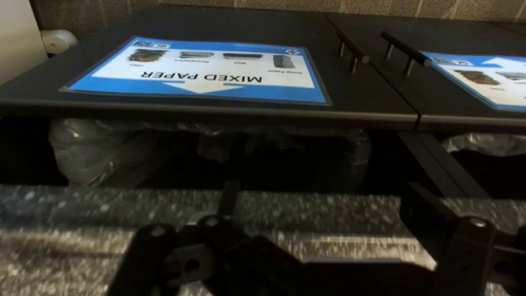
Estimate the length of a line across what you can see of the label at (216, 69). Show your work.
True size ≈ 28.6 cm
Opposite edges: (100, 64), (316, 75)
Size in pixels = sqrt((316 - 100)^2 + (75 - 64)^2) = 216 px
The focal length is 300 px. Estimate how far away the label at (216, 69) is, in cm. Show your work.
Distance from the camera = focal length * true size / size in pixels = 300 * 28.6 / 216 = 39.7 cm
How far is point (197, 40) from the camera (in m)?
0.520
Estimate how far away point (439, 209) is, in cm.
12.0
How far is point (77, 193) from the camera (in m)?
0.177
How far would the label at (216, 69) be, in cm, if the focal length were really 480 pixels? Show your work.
Distance from the camera = focal length * true size / size in pixels = 480 * 28.6 / 216 = 63.6 cm
